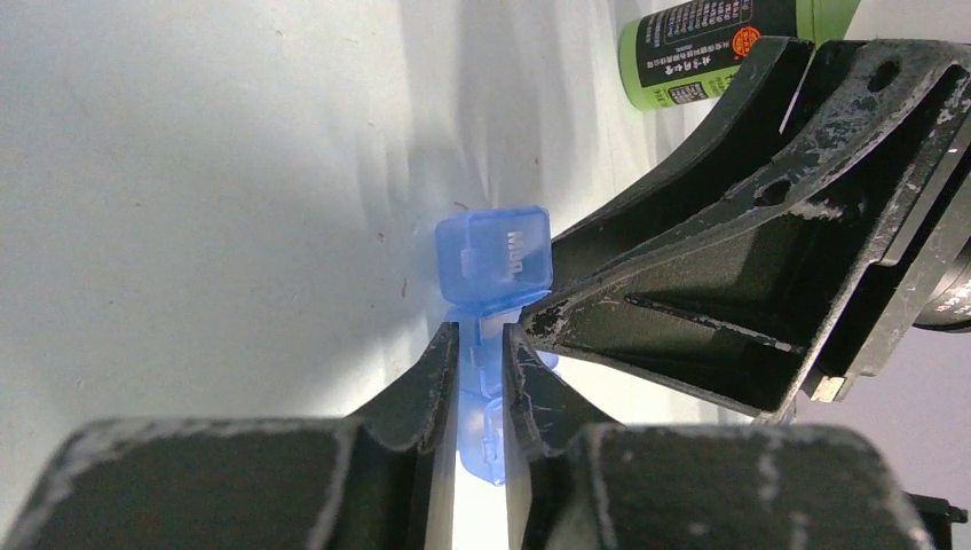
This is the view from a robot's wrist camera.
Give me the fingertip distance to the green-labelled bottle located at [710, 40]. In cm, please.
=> Looks like 18.8 cm.
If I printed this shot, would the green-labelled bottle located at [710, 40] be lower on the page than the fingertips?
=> No.
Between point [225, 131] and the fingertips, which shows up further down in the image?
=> The fingertips are further down in the image.
